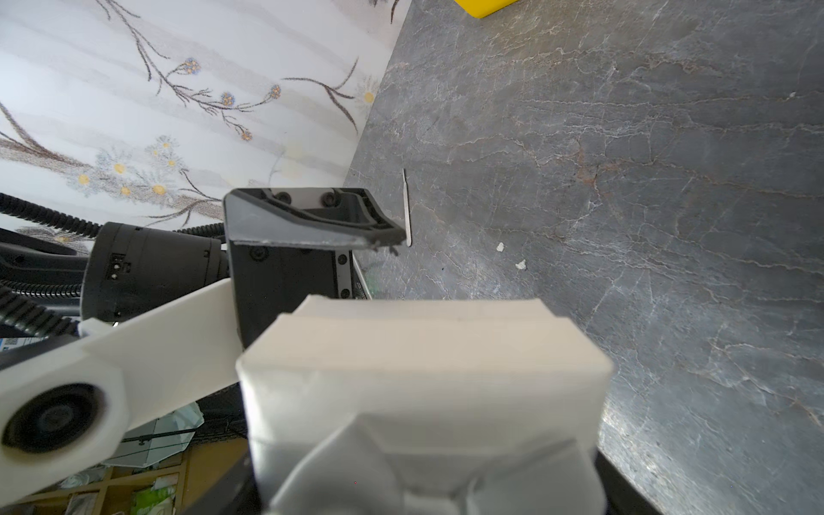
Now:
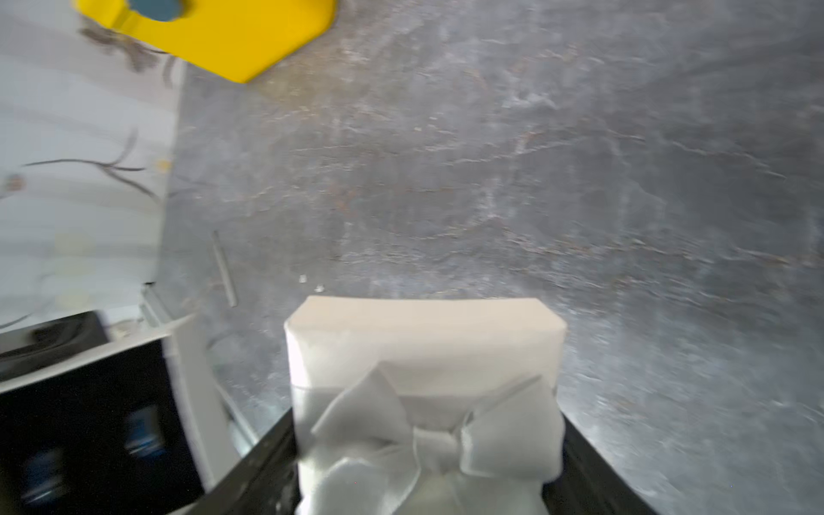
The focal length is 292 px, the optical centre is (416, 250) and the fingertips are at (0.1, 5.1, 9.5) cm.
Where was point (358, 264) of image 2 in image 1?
[594, 257]
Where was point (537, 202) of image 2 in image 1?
out of view
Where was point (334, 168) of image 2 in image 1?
[588, 131]
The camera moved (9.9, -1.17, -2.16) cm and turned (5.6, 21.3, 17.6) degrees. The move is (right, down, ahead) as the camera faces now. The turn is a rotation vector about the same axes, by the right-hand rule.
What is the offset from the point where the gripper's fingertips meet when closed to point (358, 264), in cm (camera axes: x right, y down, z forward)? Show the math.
Match in image 1: (594, 257)
Lens distortion: small
Without the rotation = (594, 257) rotated by (-5.6, -21.3, -17.6) degrees = (468, 251)
Parallax in x = 468 − 358 = 110 px
Pixels from centre = 468 − 416 = 52 px
Depth = (focal length × move right − pixels from centre × move ahead) ÷ parallax = (292 × 9.9 − 52 × (-2.16)) ÷ 110 = (2890.8 − (-112.32)) ÷ 110 = 3003.12 ÷ 110 = 27.3 cm
Right of the camera ≈ -5.3 cm
Down from the camera ≈ 1.2 cm
From the fingertips = (right, down, depth) − fingertips = (-5.3, 1.2, 27.3) − (0.1, 5.1, 9.5) = (-5.4, -3.9, 17.8) cm
Between the fingers? no
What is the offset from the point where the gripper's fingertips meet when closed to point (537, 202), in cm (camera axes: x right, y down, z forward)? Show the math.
Match in image 1: out of view, so can't triangulate
Depth by eye ≈ 18.9 cm
Right of the camera ≈ 7.9 cm
Down from the camera ≈ -2.9 cm
From the fingertips = (right, down, depth) − fingertips = (7.9, -2.9, 18.9) − (0.1, 5.1, 9.5) = (7.8, -8.0, 9.4) cm
Between the fingers? no
